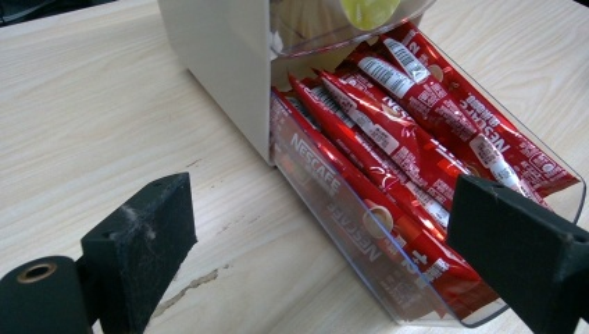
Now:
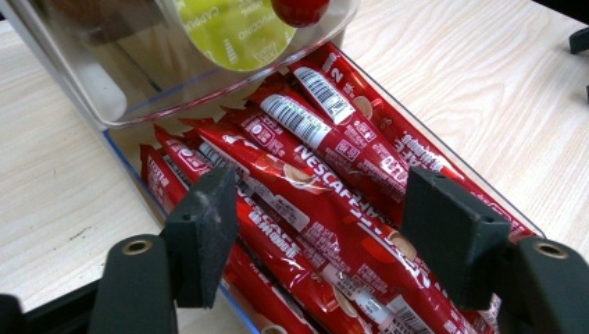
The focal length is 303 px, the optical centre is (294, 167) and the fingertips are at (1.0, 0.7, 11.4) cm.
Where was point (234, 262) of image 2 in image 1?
[344, 166]
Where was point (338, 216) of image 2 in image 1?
[421, 143]
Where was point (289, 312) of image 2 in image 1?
[388, 200]
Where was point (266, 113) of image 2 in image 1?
[361, 70]
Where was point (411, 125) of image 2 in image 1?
[475, 89]
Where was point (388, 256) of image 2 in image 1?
[458, 172]
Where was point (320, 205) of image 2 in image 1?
[407, 134]
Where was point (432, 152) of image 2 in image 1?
[491, 111]
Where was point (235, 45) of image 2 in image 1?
[362, 9]
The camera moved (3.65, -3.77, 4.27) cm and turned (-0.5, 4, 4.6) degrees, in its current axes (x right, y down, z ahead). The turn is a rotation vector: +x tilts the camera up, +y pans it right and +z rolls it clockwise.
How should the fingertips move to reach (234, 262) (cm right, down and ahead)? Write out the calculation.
In image 1: (344, 166)
Lens distortion: small
Without the rotation = (344, 166) rotated by (0.5, -4, -4.6) degrees = (322, 160)
Shift in y = 160 − 262 = -102 px
Pixels from centre = 160 − 167 = -7 px
Depth = (focal length × move down − pixels from centre × move ahead) / shift = (303 × (-3.77) − (-7) × 4.27) / (-102) = (-1142.31 − (-29.89)) / (-102) = -1112.42 / (-102) = 10.9 cm
Right of the camera = (x − centre x) × depth / focal length = (234 − 294) × 10.9 / 303 = -2.2 cm
Down from the camera = (y − centre y) × depth / focal length = (262 − 167) × 10.9 / 303 = 3.4 cm
Offset = (right, down, depth) − fingertips = (-2.2, 3.4, 10.9) − (1.0, 0.7, 11.4) = (-3.2, 2.7, -0.5) cm
Between the fingers? no
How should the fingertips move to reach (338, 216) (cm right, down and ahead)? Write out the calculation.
In image 1: (421, 143)
Lens distortion: small
Without the rotation = (421, 143) rotated by (0.5, -4, -4.6) degrees = (395, 132)
Shift in y = 132 − 216 = -84 px
Pixels from centre = 132 − 167 = -35 px
Depth = (focal length × move down − pixels from centre × move ahead) / shift = (303 × (-3.77) − (-35) × 4.27) / (-84) = (-1142.31 − (-149.45)) / (-84) = -992.86 / (-84) = 11.8 cm
Right of the camera = (x − centre x) × depth / focal length = (338 − 294) × 11.8 / 303 = 1.7 cm
Down from the camera = (y − centre y) × depth / focal length = (216 − 167) × 11.8 / 303 = 1.9 cm
Offset = (right, down, depth) − fingertips = (1.7, 1.9, 11.8) − (1.0, 0.7, 11.4) = (0.7, 1.2, 0.4) cm
Between the fingers? maybe
